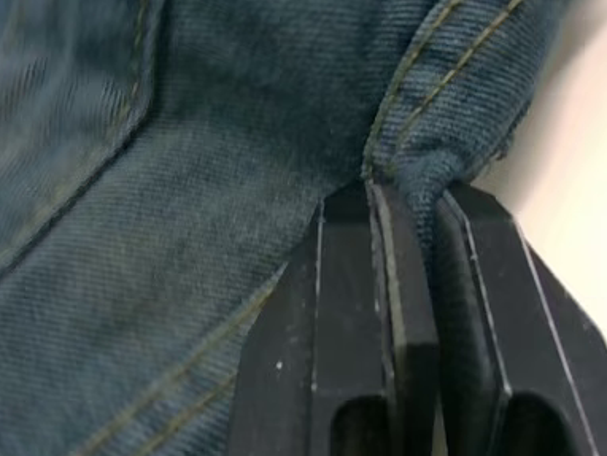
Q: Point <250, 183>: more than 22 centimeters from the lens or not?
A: no
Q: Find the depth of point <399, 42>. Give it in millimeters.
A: Approximately 90 millimeters.
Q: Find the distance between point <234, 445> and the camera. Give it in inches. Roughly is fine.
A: Its depth is about 2 inches.
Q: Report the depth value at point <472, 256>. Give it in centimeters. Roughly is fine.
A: Around 7 centimeters.
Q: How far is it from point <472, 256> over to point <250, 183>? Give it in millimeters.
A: Best guess: 46 millimeters.
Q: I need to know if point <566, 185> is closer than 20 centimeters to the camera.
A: yes
